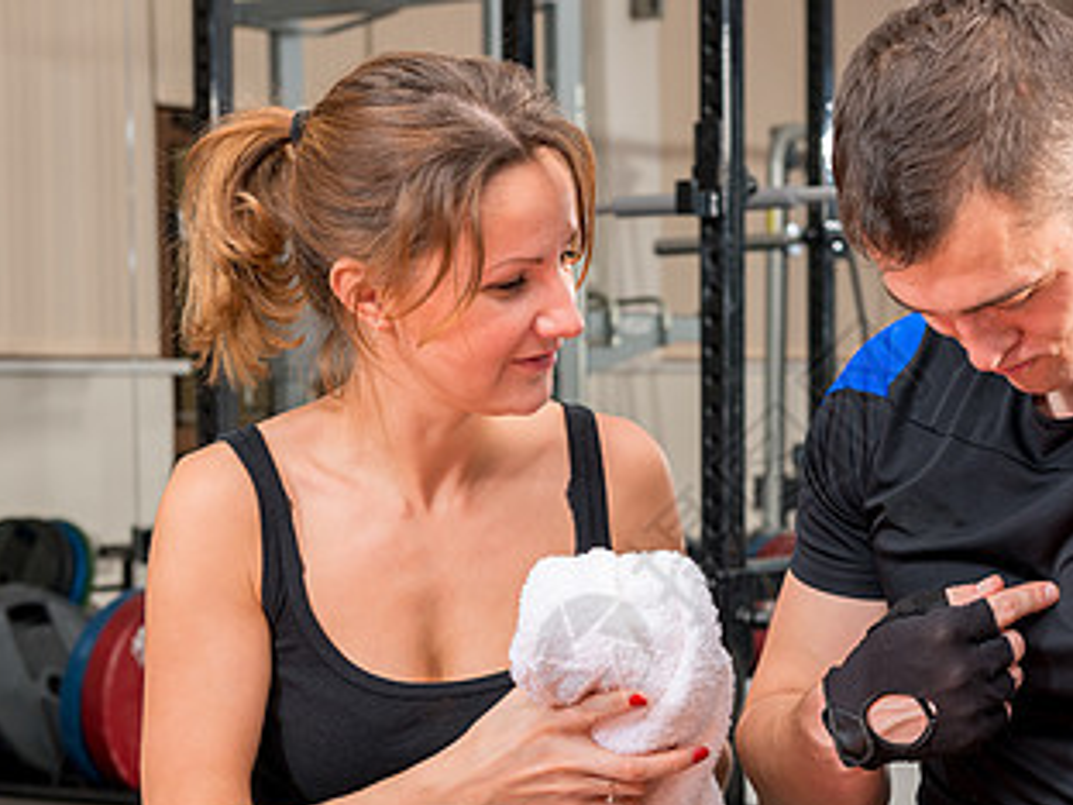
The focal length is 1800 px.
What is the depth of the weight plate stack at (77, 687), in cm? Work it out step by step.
Endpoints: (118, 594), (105, 784)
Actual size ≈ 38.2 cm
Size in pixels = sqrt((118 - 105)^2 + (784 - 594)^2) = 190 px
Distance = focal length * actual size / size in pixels = 1800 * 38.2 / 190 = 361.9 cm
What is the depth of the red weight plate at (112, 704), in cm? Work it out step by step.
Endpoints: (126, 596), (118, 784)
Actual size ≈ 37.1 cm
Size in pixels = sqrt((126 - 118)^2 + (784 - 596)^2) = 188 px
Distance = focal length * actual size / size in pixels = 1800 * 37.1 / 188 = 355.2 cm
